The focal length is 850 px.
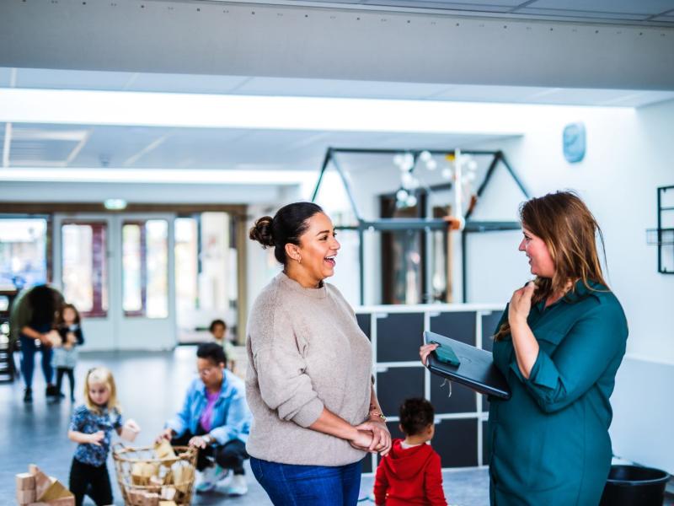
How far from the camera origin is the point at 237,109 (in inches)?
261

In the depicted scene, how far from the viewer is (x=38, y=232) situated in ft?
45.5

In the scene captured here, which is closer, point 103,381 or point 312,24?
point 312,24

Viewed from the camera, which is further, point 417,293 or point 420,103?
point 417,293

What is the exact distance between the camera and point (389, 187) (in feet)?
30.9

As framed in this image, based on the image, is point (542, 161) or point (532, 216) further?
point (542, 161)

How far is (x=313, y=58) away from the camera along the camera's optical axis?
356 cm

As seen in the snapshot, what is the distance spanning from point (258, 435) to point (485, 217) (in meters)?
5.55

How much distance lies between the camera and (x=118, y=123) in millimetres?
6430

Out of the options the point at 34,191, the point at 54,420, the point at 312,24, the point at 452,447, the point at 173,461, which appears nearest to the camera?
the point at 312,24

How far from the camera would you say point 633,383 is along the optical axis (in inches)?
207

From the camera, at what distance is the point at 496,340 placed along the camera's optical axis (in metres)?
2.28

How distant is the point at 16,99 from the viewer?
20.5 ft

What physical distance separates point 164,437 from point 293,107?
2846 millimetres

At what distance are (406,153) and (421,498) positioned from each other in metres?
3.68

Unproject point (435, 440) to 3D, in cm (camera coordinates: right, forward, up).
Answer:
(64, 545, -121)

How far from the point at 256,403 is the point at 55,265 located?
12.2 m

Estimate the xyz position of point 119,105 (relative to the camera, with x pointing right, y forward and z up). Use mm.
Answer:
(-1642, 6379, 1108)

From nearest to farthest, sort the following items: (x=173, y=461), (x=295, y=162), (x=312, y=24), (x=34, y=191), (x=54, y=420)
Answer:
(x=312, y=24) → (x=173, y=461) → (x=54, y=420) → (x=295, y=162) → (x=34, y=191)

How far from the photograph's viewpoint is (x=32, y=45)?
3254mm

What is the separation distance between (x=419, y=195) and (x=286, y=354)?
687 centimetres

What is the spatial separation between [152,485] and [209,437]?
1.64 ft

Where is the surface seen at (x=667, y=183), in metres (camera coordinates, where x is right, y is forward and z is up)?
(2.01, 5.15, 0.42)
